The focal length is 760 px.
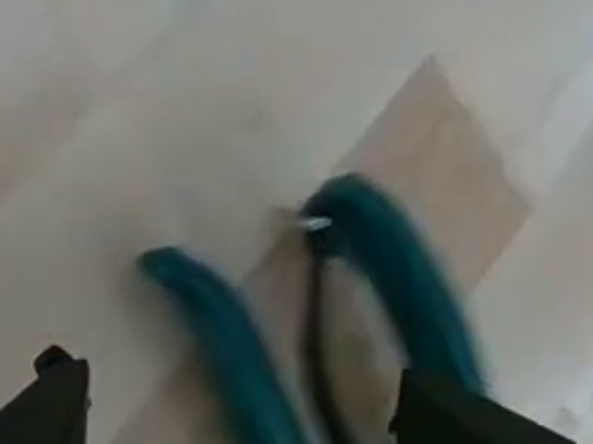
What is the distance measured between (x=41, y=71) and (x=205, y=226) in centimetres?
4.0

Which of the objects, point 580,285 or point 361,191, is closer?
point 361,191

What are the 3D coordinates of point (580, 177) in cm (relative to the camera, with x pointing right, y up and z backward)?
(6.9, 1.1, -19.8)

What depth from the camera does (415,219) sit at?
16.9 cm

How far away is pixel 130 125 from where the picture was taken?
0.436 ft

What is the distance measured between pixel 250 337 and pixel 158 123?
0.04m

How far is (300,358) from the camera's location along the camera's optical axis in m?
0.15

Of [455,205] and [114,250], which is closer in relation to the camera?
[114,250]

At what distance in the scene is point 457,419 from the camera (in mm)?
90

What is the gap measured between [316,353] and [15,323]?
61mm

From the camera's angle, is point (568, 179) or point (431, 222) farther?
point (568, 179)

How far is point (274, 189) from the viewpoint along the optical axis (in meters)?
0.15

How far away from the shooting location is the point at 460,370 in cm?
14.9

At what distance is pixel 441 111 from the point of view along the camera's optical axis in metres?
0.17

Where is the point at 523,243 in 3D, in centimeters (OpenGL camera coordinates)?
(5.3, -0.5, -18.8)

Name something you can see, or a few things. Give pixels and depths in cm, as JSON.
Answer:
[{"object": "pruning shears", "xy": [325, 409], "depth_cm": 15.3}]

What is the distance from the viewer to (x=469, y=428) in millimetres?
88
